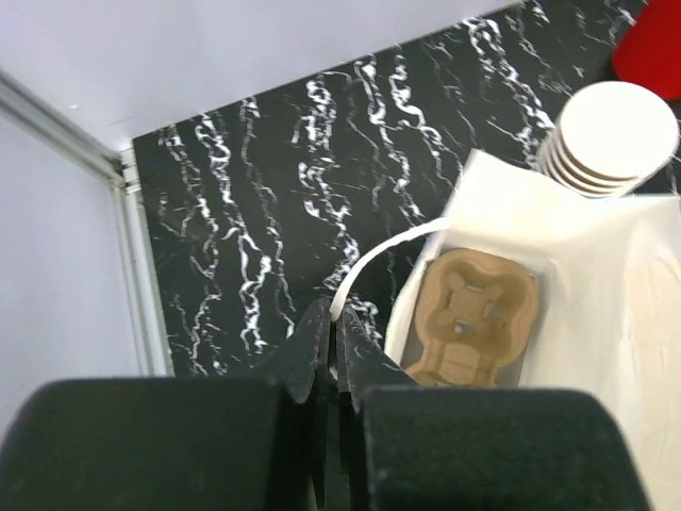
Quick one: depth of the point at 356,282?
Roughly 48.9 cm.
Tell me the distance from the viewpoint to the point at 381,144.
Roughly 53.4 cm.
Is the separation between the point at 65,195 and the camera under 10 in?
No.
